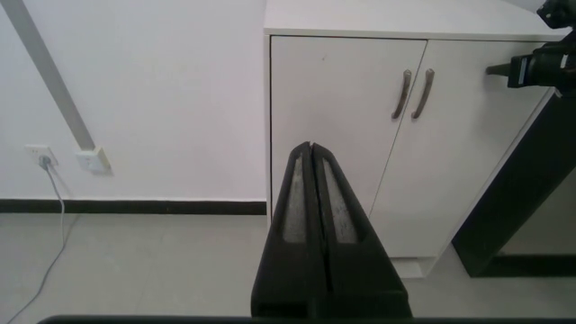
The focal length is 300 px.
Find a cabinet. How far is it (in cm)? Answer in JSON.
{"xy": [342, 107], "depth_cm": 51.8}
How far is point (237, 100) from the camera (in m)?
0.819
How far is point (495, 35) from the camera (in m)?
0.453
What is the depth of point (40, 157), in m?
0.943
